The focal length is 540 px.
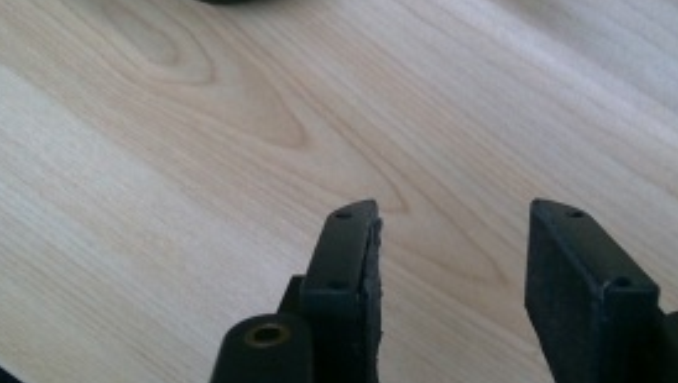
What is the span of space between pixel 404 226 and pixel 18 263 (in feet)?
0.42

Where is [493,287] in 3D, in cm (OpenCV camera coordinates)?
(5.0, 3.1, 16.9)

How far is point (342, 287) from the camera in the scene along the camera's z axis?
0.244ft

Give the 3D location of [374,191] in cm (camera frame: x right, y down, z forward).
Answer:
(1.2, 0.0, 17.6)

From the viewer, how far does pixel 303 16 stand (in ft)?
0.59

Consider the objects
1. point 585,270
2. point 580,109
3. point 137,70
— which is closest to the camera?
point 585,270

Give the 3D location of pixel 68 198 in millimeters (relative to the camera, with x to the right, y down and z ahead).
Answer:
(-88, 3, 189)

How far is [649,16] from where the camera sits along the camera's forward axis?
0.17m

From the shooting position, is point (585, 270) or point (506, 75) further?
point (506, 75)

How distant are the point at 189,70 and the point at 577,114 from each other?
0.13 m

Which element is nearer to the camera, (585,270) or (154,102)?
(585,270)

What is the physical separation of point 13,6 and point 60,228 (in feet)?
0.25

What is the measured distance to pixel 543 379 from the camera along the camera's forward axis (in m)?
0.17

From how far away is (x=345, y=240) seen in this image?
89 millimetres

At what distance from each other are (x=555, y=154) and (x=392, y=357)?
0.279 ft

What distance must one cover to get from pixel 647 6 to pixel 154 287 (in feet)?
0.61

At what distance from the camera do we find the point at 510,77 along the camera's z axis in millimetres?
171

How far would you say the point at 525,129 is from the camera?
0.17 metres

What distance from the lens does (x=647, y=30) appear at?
16.5 cm

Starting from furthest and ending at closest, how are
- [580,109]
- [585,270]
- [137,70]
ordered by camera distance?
1. [137,70]
2. [580,109]
3. [585,270]

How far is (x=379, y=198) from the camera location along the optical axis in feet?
0.58

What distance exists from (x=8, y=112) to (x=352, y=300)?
0.17 m
